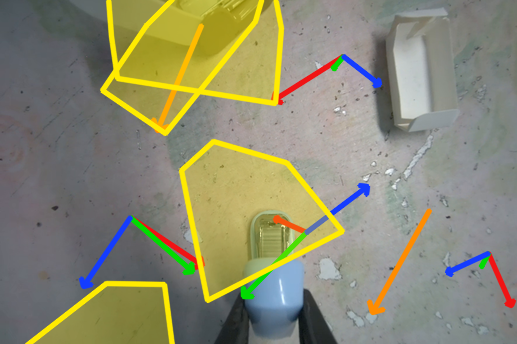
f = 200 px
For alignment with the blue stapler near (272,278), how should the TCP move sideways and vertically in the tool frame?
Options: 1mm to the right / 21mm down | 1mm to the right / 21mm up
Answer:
1mm to the right / 21mm up
